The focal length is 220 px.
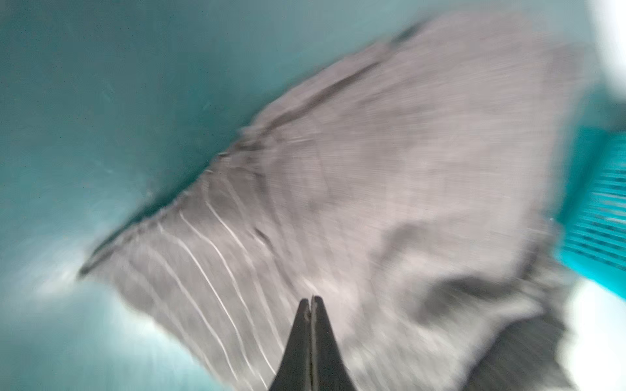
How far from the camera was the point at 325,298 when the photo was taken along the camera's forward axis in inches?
6.16

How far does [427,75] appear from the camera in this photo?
5.42 inches

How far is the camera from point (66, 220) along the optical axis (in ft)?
0.295

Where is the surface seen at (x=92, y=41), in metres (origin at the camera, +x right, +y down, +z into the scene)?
(-0.080, -0.051, 0.080)

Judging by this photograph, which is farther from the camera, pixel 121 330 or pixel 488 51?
pixel 488 51

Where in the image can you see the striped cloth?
(372, 169)

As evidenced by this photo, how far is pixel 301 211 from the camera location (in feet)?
0.440

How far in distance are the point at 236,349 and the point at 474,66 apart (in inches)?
9.25

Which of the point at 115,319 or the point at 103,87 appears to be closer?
the point at 103,87

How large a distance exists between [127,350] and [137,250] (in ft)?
0.178

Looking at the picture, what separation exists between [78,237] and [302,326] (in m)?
0.100

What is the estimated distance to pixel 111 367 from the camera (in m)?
0.113

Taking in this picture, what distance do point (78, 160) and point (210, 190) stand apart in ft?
0.163

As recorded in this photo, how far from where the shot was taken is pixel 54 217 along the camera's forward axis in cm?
8.8

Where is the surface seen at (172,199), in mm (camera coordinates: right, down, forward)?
(-66, 4, 104)

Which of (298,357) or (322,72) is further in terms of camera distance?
(322,72)

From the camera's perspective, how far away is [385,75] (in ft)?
0.430

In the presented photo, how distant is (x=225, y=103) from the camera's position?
103 millimetres
